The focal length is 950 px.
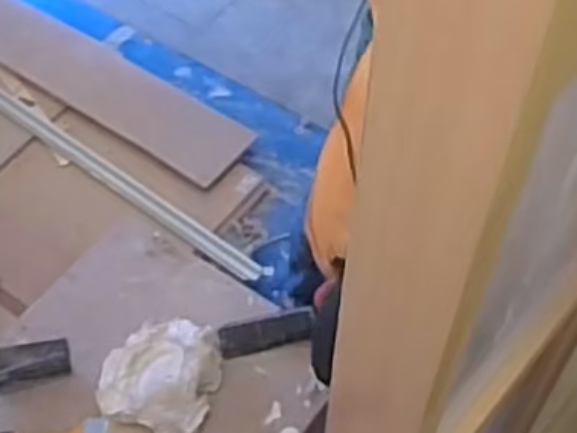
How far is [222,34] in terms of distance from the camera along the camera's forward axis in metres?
2.749

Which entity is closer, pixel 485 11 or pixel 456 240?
pixel 485 11

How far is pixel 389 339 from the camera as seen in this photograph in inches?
22.02

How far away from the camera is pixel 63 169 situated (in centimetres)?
235.6

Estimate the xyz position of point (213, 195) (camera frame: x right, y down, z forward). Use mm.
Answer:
(-189, -52, 2349)

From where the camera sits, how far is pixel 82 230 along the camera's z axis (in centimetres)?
226.9

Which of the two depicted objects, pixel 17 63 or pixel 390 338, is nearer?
pixel 390 338

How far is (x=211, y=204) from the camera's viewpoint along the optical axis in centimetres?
233.0

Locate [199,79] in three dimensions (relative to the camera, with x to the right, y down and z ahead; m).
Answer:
(-0.248, -0.375, 2.625)

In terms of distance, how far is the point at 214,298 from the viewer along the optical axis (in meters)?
1.482

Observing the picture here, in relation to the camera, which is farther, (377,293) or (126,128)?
(126,128)

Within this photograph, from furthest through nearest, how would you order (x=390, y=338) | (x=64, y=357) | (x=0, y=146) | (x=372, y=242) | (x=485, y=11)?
(x=0, y=146), (x=64, y=357), (x=390, y=338), (x=372, y=242), (x=485, y=11)

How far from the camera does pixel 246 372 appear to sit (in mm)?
1379

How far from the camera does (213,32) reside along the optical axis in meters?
2.745

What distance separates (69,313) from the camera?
143.3cm

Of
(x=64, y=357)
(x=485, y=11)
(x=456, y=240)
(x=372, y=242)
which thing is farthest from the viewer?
(x=64, y=357)

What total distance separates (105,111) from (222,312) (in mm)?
1202

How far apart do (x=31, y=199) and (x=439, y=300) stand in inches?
76.88

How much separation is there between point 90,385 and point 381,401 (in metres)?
0.848

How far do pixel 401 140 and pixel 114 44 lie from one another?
235.9 centimetres

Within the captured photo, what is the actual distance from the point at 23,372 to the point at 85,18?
1608 mm

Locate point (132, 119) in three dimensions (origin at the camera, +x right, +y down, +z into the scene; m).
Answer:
(-0.415, -0.257, 2.509)
